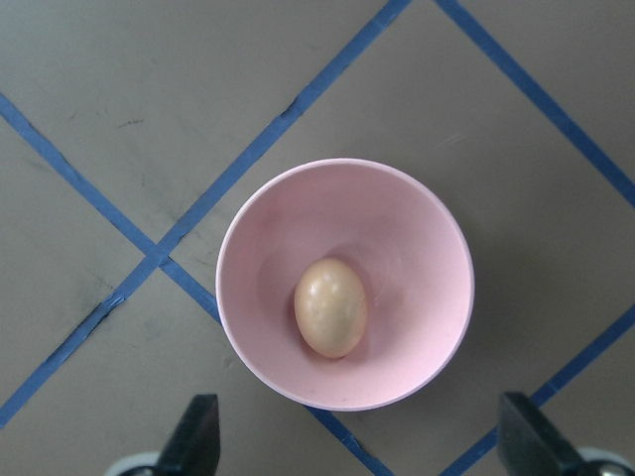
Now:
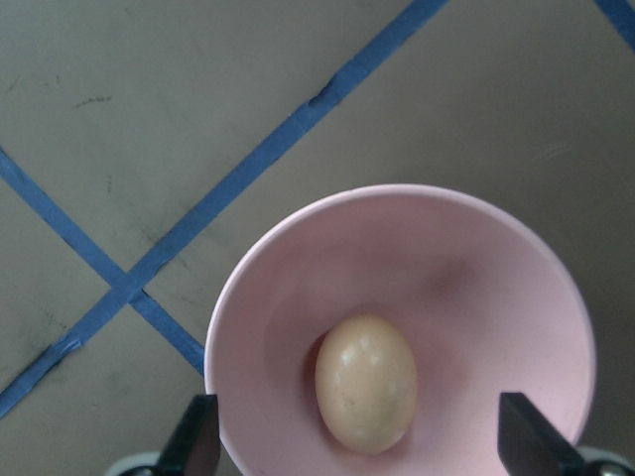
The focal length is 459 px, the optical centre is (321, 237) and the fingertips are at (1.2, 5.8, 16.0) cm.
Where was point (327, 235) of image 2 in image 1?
[294, 201]
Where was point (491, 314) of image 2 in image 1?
[414, 253]
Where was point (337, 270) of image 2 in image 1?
[305, 230]
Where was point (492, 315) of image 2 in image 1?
[415, 253]
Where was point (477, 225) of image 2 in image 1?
[394, 187]
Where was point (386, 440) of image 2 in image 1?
[347, 344]
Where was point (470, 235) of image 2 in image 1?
[390, 193]
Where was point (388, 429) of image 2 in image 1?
[348, 336]
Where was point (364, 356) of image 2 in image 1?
[326, 286]
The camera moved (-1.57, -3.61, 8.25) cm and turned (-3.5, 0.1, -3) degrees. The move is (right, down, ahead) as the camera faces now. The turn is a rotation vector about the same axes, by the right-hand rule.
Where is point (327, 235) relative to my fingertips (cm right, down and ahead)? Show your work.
Same point in image 1: (294, 201)
Lens distortion: small
With the camera's turn undone = (294, 201) rotated by (3.5, -0.1, 3) degrees = (296, 171)
Shift in y = 171 - 235 = -64 px
Pixels from centre = 171 - 237 = -66 px
Depth = (focal length * move down - pixels from centre * move ahead) / shift = (459 * (-3.61) - (-66) * 8.25) / (-64) = (-1656.99 - (-544.5)) / (-64) = -1112.49 / (-64) = 17.4 cm
Right of the camera = (x - centre x) * depth / focal length = (327 - 321) * 17.4 / 459 = 0.2 cm
Down from the camera = (y - centre y) * depth / focal length = (235 - 237) * 17.4 / 459 = -0.1 cm
Offset = (right, down, depth) - fingertips = (0.2, -0.1, 17.4) - (1.2, 5.8, 16.0) = (-1.0, -5.9, 1.4) cm
Would the fingertips close on that exact spot? no
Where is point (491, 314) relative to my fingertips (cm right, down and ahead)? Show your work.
Same point in image 1: (414, 253)
Lens distortion: small
With the camera's turn undone = (414, 253) rotated by (3.5, -0.1, 3) degrees = (413, 230)
Shift in y = 230 - 314 = -84 px
Pixels from centre = 230 - 237 = -7 px
Depth = (focal length * move down - pixels from centre * move ahead) / shift = (459 * (-3.61) - (-7) * 8.25) / (-84) = (-1656.99 - (-57.75)) / (-84) = -1599.24 / (-84) = 19.0 cm
Right of the camera = (x - centre x) * depth / focal length = (491 - 321) * 19.0 / 459 = 7.0 cm
Down from the camera = (y - centre y) * depth / focal length = (314 - 237) * 19.0 / 459 = 3.2 cm
Offset = (right, down, depth) - fingertips = (7.0, 3.2, 19.0) - (1.2, 5.8, 16.0) = (5.8, -2.6, 3.0) cm
Would the fingertips close on that exact spot? no
